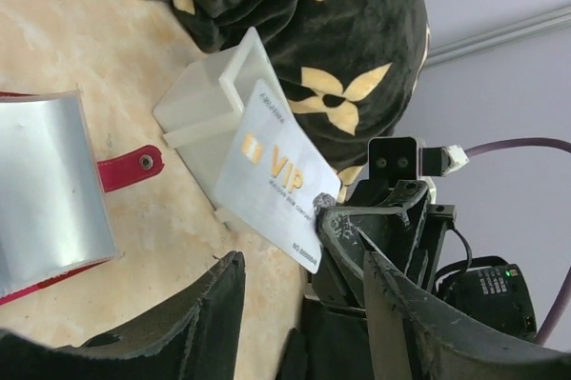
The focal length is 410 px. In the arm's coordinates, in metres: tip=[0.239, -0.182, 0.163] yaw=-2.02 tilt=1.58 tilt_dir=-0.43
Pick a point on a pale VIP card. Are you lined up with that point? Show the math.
Pale VIP card: pixel (273, 172)
Spot straight below the gripper: (5, 329)
Offset right in the image ≈ -0.011 m, after correcting for the viewing angle (in raw pixels, the point is right of the landing spot)
Offset up in the image ≈ 0.037 m
Image right, in the arm's axes = (cos(yaw), sin(yaw)) = (cos(-2.02), sin(-2.02)) = (-0.434, -0.901)
Image up, in the arm's axes = (-sin(yaw), cos(yaw)) = (0.901, -0.434)
Move = offset right × image right + offset up × image up = -0.011 × (-0.434, -0.901) + 0.037 × (0.901, -0.434) = (0.038, -0.006) m
New position = tip + move = (0.239, -0.182) + (0.038, -0.006) = (0.277, -0.188) m
Distance to move = √(0.038² + (-0.006)²) = 0.038 m
Lined up (within 0.02 m)? 0.038 ≥ 0.02, so no
